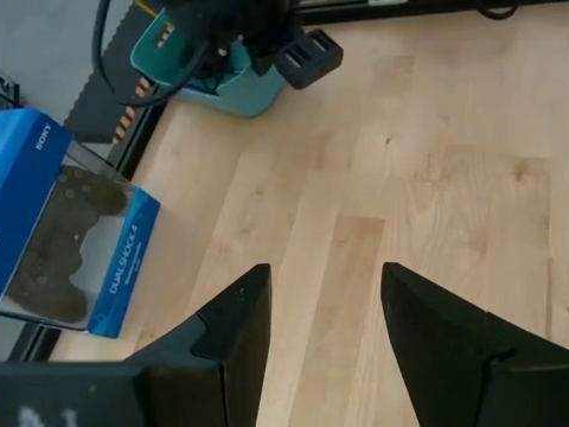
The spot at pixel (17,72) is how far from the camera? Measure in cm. Maybe 271.7 centimetres.
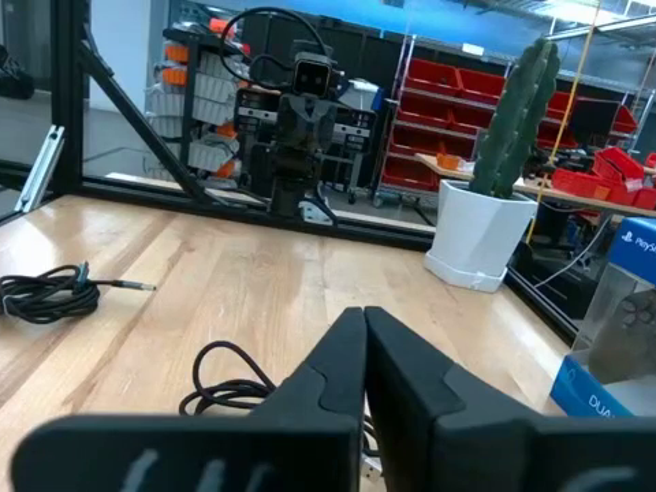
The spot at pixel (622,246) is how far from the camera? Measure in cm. Maybe 36.6 centimetres.
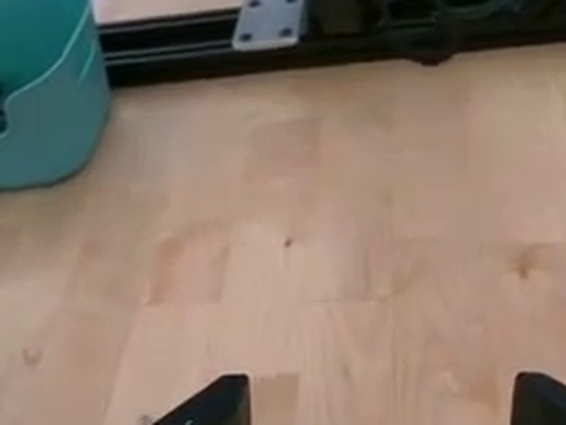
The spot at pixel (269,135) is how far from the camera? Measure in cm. Maybe 49.8 centimetres.
